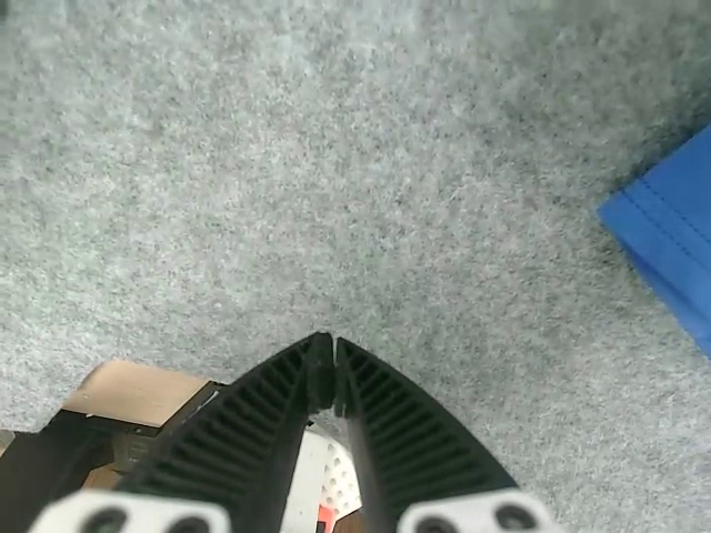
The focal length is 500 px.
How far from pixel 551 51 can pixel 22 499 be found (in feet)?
0.96

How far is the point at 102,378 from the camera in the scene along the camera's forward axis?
0.25m

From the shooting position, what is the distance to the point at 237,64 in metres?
0.16

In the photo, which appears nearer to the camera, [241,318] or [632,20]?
[632,20]

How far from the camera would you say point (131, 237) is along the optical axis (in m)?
0.20

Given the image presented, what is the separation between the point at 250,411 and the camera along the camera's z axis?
0.328 ft

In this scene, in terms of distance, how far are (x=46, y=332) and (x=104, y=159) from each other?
0.301 ft

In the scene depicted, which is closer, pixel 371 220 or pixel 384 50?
pixel 384 50

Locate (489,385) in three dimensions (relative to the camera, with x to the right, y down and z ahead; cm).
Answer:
(5.4, 5.2, 21.9)

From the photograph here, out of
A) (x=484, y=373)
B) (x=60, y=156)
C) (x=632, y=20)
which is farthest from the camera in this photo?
(x=484, y=373)

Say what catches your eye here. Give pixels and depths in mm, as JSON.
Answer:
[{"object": "tan board", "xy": [133, 394], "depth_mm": 259}]

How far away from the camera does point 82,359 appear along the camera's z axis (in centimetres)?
22.9

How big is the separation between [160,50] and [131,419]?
19.5 centimetres

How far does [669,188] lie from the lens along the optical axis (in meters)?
0.15

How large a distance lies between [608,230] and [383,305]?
0.294 feet

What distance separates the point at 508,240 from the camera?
0.19 meters

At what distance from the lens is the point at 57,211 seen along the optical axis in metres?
0.20

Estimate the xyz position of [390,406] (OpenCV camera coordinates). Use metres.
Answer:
(0.005, 0.029, 0.104)
